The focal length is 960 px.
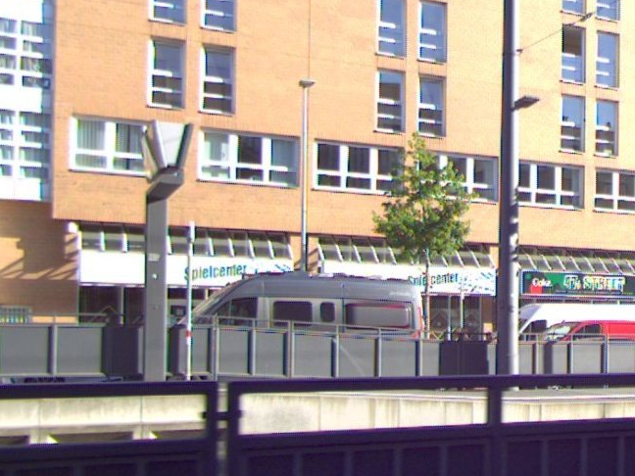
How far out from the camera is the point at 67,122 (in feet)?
112

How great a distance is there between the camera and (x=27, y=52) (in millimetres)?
34116

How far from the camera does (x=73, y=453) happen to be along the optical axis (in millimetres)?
10479

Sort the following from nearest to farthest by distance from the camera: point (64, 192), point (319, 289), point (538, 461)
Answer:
point (538, 461)
point (319, 289)
point (64, 192)

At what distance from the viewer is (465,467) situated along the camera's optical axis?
8694mm

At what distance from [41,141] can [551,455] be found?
27.5 meters

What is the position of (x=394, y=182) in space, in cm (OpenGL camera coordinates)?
(248, 169, -3118)

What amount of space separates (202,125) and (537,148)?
1270 centimetres

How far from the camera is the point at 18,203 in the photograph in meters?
34.2

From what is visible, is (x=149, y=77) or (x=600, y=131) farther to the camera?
(x=600, y=131)

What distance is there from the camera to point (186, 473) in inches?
344

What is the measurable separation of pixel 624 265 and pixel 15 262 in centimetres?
2225

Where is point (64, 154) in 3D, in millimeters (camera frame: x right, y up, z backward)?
(-7715, 2505, -34025)

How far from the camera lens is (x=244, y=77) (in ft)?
117

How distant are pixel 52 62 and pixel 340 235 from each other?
12411mm

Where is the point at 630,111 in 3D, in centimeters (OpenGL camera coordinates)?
(1303, 524, -3935)

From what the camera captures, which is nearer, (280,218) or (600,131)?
(280,218)

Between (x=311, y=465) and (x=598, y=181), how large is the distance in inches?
1416

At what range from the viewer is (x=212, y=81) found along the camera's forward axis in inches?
1474

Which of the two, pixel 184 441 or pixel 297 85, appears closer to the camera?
pixel 184 441

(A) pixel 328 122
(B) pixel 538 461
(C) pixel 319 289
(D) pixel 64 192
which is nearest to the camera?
(B) pixel 538 461

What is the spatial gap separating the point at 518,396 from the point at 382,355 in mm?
3599

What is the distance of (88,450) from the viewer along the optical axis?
10.5 metres
